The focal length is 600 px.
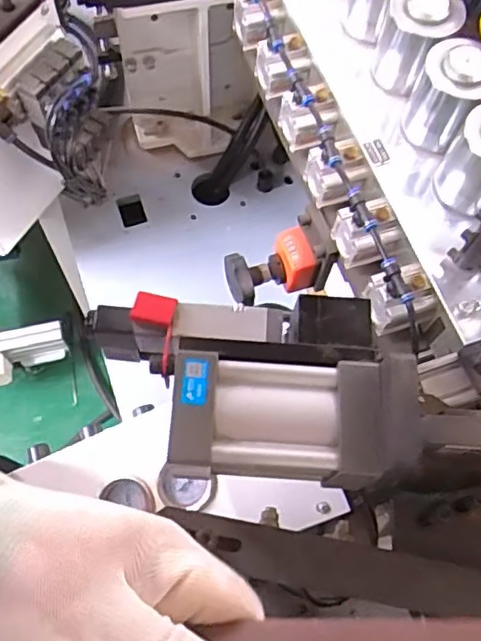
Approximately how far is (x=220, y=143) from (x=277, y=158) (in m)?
0.091

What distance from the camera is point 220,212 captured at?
0.887m

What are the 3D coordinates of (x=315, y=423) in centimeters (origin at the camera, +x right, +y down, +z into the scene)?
(4.9, 6.8, 39.7)

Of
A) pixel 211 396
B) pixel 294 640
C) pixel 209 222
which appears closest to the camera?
pixel 294 640

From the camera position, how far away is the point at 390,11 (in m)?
0.549

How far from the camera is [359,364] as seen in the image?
0.408 m

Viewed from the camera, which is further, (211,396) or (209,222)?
(209,222)

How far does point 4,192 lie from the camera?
71.2 cm

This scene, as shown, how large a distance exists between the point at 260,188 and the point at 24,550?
760 millimetres

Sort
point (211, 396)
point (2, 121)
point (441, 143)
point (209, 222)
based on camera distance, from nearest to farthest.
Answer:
point (211, 396) < point (441, 143) < point (2, 121) < point (209, 222)

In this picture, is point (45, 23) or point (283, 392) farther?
point (45, 23)

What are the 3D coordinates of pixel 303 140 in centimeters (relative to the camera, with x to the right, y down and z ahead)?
(6.4, -18.3, 61.5)

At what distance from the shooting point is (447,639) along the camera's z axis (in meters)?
0.196

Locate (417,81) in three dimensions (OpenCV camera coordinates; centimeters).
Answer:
(16.3, -21.9, 55.8)

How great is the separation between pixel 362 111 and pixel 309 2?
0.460ft

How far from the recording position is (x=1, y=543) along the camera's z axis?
0.644ft

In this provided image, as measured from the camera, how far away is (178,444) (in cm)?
37.7

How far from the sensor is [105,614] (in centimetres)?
19.1

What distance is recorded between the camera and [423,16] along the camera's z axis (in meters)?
0.537

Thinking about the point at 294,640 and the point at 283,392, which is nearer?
the point at 294,640

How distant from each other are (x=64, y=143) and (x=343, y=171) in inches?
11.98

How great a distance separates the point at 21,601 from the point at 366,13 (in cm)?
60.2

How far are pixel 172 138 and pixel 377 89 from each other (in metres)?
0.391
